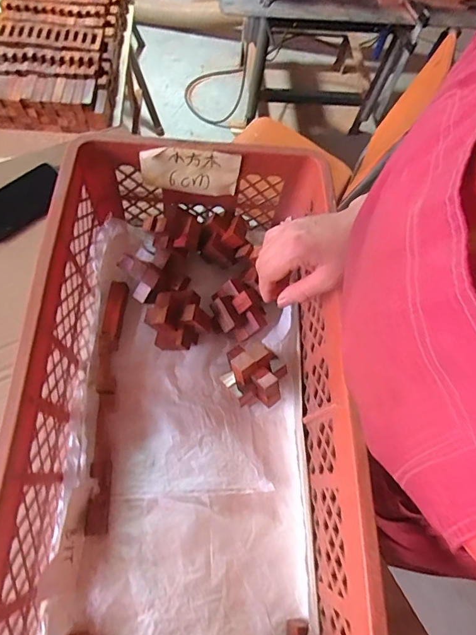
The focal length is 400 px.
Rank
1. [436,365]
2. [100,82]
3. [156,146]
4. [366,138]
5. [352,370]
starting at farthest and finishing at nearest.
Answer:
[366,138], [100,82], [156,146], [352,370], [436,365]

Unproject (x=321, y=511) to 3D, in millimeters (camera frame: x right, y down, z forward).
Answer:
(91, 212, 443)

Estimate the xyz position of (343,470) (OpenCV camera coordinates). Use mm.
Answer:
(103, 149, 396)

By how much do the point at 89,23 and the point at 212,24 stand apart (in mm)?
1432

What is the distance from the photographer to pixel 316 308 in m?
0.490

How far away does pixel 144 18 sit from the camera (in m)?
1.917

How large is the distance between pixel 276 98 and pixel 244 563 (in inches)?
70.49

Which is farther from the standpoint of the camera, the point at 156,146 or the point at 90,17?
the point at 90,17

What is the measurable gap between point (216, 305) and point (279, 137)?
3.010 ft

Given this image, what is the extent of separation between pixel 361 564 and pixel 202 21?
2.563m

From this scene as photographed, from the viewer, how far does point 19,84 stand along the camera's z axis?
2.967 ft

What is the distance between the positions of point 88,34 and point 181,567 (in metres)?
1.189

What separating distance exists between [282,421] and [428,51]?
1.655m

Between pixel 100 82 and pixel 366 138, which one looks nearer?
pixel 100 82

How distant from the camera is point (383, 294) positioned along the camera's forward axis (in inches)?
10.09

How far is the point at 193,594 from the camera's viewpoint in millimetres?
451

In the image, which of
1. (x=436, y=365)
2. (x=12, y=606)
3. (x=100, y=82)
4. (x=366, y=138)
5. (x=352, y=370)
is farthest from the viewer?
(x=366, y=138)

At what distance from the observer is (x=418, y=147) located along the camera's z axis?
0.265 m

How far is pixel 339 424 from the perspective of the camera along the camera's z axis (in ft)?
1.345

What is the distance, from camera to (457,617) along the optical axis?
1166 millimetres

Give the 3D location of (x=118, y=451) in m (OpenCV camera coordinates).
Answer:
(-0.151, 0.168, 0.499)

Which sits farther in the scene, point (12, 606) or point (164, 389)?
point (164, 389)

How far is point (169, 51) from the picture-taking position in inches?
80.58
